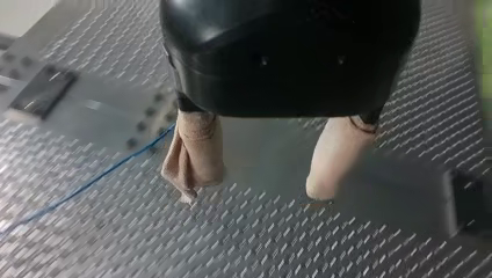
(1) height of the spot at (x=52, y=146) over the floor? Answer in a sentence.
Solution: Relative to the floor, the height of the spot at (x=52, y=146) is 0 cm.
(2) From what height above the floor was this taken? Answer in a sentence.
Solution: The camera is 40 cm above the floor.
